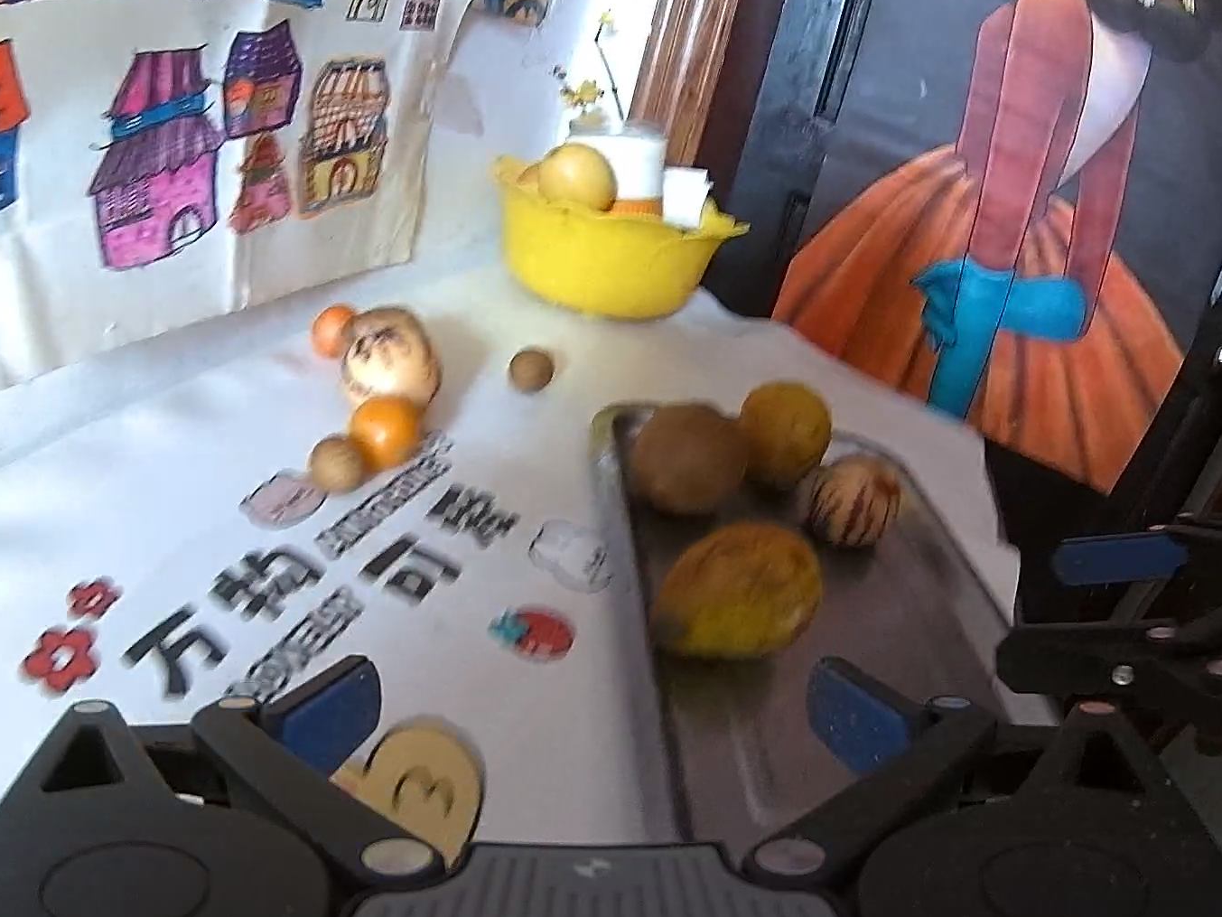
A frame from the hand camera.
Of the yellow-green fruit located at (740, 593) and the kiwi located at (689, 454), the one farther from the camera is the kiwi.
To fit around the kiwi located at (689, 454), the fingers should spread 6.0 centimeters.
